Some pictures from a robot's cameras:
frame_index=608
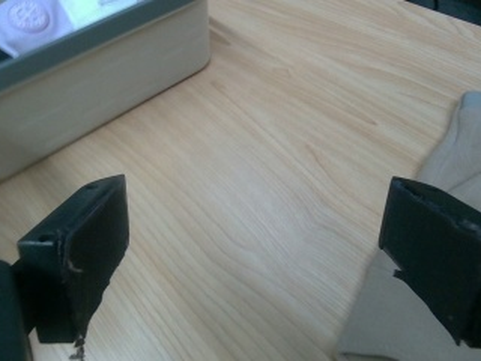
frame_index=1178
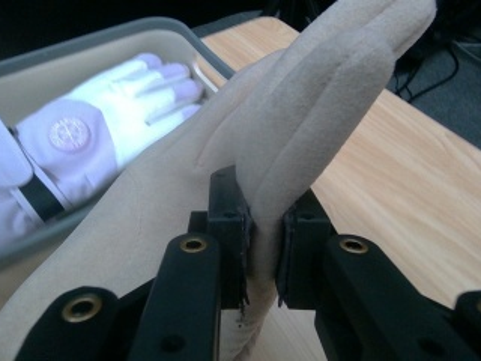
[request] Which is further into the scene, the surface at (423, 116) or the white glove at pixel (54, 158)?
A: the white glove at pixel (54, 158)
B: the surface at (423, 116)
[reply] B
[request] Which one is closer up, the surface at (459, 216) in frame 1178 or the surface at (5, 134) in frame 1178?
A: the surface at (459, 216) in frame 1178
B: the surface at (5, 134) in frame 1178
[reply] B
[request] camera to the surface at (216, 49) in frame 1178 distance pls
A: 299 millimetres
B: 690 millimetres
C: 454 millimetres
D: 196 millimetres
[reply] C
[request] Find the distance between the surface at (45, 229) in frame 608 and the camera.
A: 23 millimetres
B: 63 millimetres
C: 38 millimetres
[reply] B
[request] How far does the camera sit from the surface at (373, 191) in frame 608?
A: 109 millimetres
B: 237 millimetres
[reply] B
